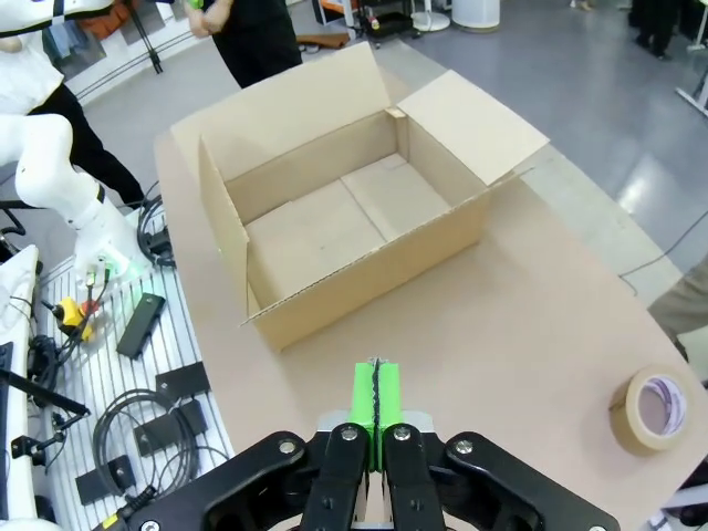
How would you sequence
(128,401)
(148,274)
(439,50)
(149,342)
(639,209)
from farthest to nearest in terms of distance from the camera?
(439,50) → (639,209) → (148,274) → (149,342) → (128,401)

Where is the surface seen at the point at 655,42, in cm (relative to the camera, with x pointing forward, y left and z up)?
(226.2, -255.8, 198.0)

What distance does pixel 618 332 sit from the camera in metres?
0.472

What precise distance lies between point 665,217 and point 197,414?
82.27 inches

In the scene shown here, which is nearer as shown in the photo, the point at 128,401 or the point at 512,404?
the point at 512,404

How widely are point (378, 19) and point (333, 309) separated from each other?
289.0 centimetres

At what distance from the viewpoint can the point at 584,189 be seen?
169.2cm

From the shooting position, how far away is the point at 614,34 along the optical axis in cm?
255.7

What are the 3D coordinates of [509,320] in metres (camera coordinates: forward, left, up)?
(0.514, -0.210, -0.062)

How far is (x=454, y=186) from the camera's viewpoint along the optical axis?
59.0cm

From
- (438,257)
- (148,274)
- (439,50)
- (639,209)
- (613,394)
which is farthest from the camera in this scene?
(439,50)

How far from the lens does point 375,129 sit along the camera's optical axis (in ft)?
2.154

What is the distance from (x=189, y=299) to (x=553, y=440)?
574 mm

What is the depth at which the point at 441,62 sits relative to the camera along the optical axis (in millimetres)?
2438

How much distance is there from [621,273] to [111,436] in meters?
1.820

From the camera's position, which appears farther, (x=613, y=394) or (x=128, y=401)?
(x=128, y=401)

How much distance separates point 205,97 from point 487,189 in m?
2.830

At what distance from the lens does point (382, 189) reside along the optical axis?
2.203 feet

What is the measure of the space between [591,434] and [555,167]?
1717 mm

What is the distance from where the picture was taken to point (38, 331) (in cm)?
81.2

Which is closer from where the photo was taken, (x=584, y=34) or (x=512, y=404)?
(x=512, y=404)

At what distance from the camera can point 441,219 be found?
0.494 m

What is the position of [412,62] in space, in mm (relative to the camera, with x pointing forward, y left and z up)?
(2485, -394, 1473)
